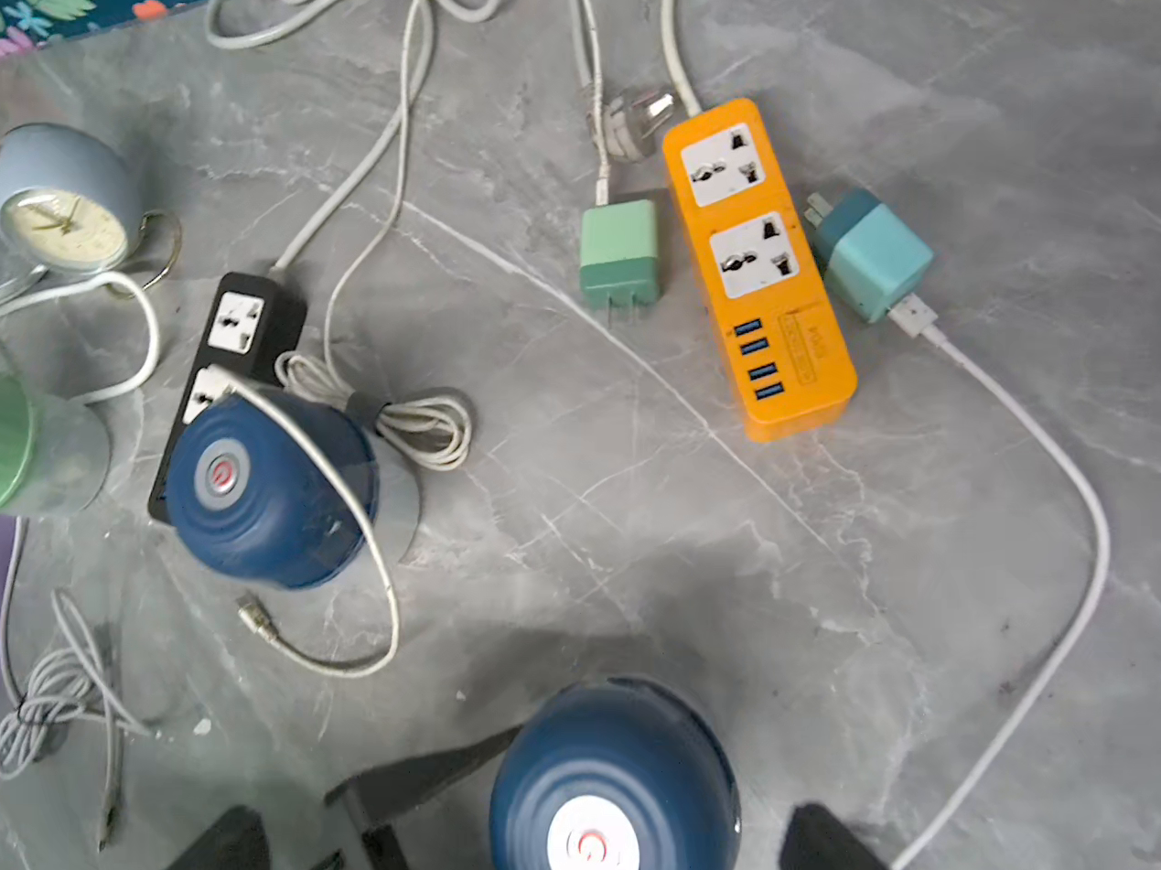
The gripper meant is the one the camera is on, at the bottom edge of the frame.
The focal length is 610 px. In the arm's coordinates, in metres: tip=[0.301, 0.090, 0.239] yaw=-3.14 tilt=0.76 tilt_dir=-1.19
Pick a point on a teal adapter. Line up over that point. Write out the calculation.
Teal adapter: pixel (872, 254)
Where the gripper would land: (626, 738)
Offset right in the picture ≈ 0.105 m
Offset up in the picture ≈ 0.188 m
Picture right, in the arm's axes = (cos(yaw), sin(yaw)) = (cos(-3.14), sin(-3.14)) = (-1.000, -0.002)
Picture up, in the arm's axes = (-sin(yaw), cos(yaw)) = (0.002, -1.000)
Move = offset right × picture right + offset up × picture up = 0.105 × (-1.000, -0.002) + 0.188 × (0.002, -1.000) = (-0.105, -0.188) m
Target = tip + move = (0.301, 0.090) + (-0.105, -0.188) = (0.196, -0.098) m
Distance to move = √((-0.105)² + (-0.188)²) = 0.215 m
Lined up before moving (within 0.02 m)? 0.215 ≥ 0.02, so no
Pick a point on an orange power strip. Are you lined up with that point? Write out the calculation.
Orange power strip: pixel (786, 357)
Where the gripper would land: (626, 738)
Offset right in the picture ≈ 0.068 m
Offset up in the picture ≈ 0.150 m
Picture right, in the arm's axes = (cos(yaw), sin(yaw)) = (cos(-3.14), sin(-3.14)) = (-1.000, -0.002)
Picture up, in the arm's axes = (-sin(yaw), cos(yaw)) = (0.002, -1.000)
Move = offset right × picture right + offset up × picture up = 0.068 × (-1.000, -0.002) + 0.150 × (0.002, -1.000) = (-0.068, -0.150) m
Target = tip + move = (0.301, 0.090) + (-0.068, -0.150) = (0.233, -0.060) m
Distance to move = √((-0.068)² + (-0.150)²) = 0.165 m
Lined up (within 0.02 m)? 0.165 ≥ 0.02, so no
